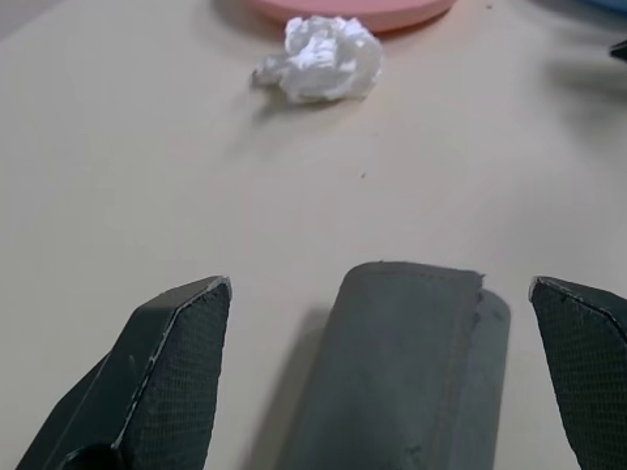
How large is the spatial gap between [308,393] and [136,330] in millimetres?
95

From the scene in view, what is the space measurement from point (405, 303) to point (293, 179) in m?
0.11

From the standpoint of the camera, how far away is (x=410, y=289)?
17.1 cm

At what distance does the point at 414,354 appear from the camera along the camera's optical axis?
0.15 meters

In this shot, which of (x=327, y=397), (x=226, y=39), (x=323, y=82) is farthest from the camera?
(x=226, y=39)

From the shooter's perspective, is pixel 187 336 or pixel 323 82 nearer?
pixel 187 336

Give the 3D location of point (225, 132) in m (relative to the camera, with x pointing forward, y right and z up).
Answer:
(0.291, -0.049, 0.057)

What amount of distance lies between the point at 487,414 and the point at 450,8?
323 mm

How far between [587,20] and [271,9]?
0.22m

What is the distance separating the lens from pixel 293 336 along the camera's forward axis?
0.20 meters

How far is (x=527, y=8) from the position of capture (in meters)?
0.37

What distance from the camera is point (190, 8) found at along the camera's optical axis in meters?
0.41

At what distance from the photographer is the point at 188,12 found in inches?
15.76

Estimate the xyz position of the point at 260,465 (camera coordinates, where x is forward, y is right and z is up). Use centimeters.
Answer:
(16.6, -1.7, -7.5)

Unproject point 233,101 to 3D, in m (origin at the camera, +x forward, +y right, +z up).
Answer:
(0.312, -0.048, 0.080)

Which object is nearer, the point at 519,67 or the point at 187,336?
the point at 187,336

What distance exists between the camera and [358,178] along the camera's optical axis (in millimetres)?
259

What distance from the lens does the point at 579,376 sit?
8.2cm

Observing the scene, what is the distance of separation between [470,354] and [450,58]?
237mm

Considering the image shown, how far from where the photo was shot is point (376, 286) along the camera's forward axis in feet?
0.57

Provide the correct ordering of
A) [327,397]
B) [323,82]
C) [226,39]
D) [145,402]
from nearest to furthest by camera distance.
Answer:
[145,402], [327,397], [323,82], [226,39]

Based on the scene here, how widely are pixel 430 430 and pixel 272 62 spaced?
0.23 metres

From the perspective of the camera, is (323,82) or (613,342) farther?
(323,82)
